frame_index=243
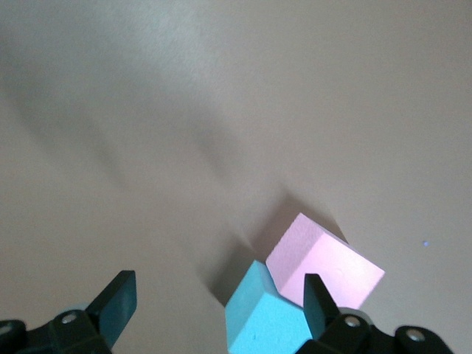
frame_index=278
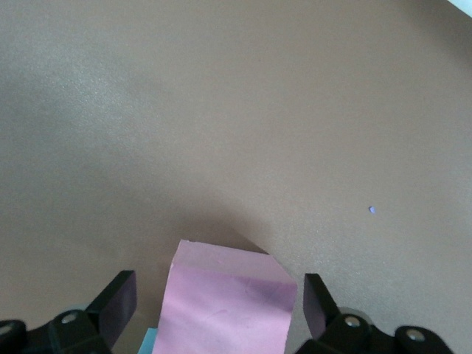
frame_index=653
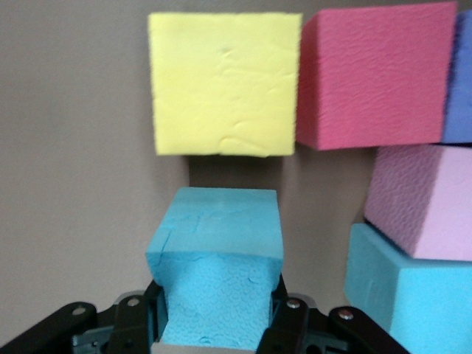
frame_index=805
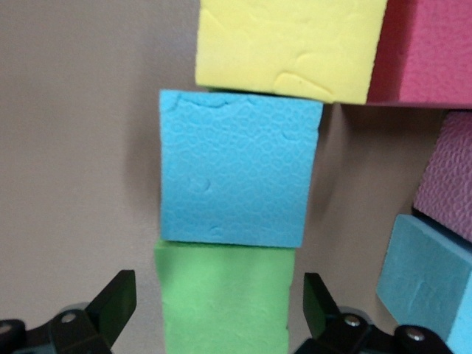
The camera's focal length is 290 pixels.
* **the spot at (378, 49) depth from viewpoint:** 4.6 inches
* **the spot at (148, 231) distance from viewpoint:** 7.1 inches
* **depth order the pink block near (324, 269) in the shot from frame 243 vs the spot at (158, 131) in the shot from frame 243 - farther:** the spot at (158, 131) in the shot from frame 243
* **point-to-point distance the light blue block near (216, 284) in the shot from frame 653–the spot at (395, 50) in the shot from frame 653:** 5.1 inches
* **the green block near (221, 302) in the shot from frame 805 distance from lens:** 5.0 inches
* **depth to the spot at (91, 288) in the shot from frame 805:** 7.5 inches
